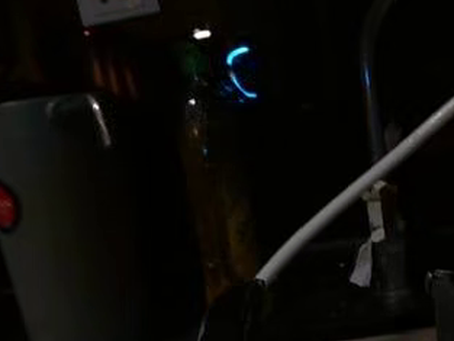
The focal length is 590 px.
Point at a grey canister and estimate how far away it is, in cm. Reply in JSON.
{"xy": [52, 231], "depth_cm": 50.3}
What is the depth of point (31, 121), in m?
0.483
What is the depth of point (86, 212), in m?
0.509
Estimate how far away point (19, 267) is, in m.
0.516
